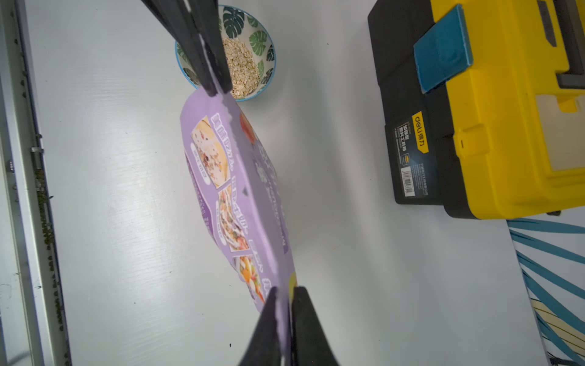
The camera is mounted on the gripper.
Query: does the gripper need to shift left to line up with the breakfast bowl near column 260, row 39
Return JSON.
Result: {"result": true}
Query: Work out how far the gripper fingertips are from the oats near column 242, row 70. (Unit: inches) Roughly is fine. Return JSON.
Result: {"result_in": 11}
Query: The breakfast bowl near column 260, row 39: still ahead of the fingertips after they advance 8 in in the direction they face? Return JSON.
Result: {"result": true}
